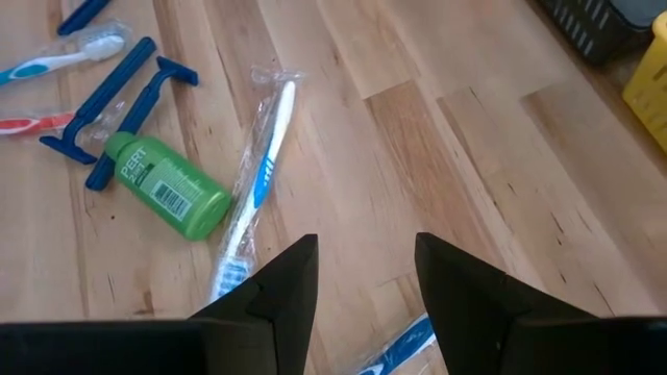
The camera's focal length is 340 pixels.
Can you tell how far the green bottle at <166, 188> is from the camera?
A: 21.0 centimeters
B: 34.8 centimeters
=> A
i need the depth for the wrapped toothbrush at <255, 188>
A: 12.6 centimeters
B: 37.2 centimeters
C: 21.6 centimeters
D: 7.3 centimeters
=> C
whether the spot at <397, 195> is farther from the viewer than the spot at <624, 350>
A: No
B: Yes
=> B
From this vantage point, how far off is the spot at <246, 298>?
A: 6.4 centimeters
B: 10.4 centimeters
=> A
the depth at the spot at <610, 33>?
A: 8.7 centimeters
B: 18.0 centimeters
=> B
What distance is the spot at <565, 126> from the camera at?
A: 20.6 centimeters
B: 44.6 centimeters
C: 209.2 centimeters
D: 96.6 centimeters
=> A
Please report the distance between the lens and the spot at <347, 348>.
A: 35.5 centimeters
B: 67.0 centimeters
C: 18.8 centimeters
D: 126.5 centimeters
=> C
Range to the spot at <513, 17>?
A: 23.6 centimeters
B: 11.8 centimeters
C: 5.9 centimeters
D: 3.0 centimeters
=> A
